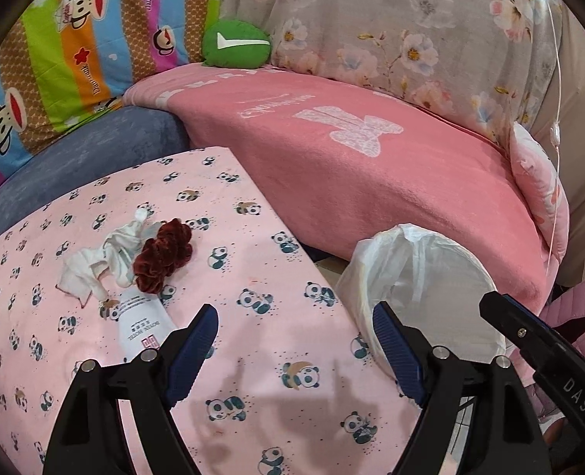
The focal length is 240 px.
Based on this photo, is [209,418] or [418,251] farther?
[418,251]

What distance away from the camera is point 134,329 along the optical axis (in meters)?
0.182

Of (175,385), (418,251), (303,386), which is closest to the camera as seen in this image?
(175,385)

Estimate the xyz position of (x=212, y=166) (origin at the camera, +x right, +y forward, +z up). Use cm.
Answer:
(-14.3, 39.8, 12.7)

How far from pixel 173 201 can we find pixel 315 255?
350mm

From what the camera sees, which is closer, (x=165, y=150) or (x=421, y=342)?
(x=421, y=342)

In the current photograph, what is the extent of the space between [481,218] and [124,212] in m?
0.605

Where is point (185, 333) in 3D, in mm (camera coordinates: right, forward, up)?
(-45, 87, -40)

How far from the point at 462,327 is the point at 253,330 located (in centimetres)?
34.3

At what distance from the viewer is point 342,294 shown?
27.9 centimetres

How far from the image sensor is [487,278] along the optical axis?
277 millimetres

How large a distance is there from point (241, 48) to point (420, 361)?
127.3cm

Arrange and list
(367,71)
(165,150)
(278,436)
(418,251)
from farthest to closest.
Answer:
(367,71)
(165,150)
(418,251)
(278,436)

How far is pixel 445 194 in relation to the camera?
0.367m

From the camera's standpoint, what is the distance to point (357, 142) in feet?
1.411

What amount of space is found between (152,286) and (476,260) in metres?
0.440

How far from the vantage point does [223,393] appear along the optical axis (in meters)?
0.173

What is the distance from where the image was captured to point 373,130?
19.60 inches

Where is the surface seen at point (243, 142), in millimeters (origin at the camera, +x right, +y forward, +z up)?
(-110, 499, 213)

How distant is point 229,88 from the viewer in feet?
2.025

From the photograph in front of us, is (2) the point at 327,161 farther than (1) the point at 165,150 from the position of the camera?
No

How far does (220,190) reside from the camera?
0.353 metres

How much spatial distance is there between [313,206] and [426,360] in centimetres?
42.6
